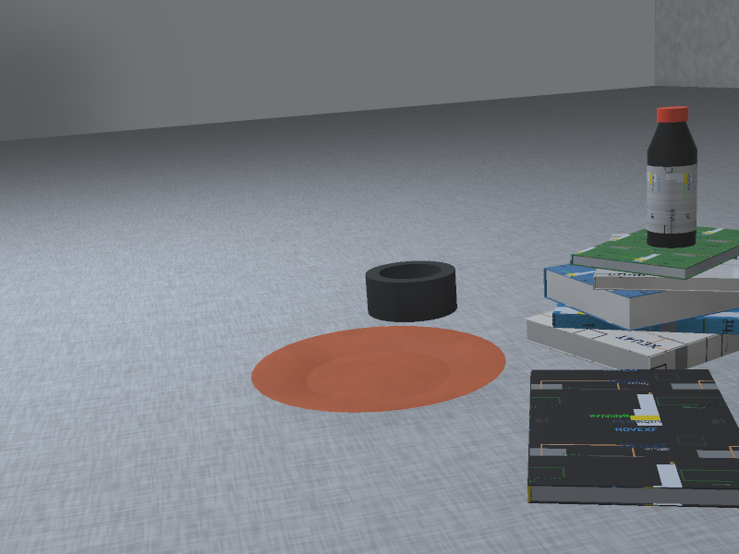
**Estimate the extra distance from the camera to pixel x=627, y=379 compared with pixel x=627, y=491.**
18.4 cm

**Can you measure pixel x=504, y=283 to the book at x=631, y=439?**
53.2 cm

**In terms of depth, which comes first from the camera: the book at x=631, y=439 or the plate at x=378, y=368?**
The book

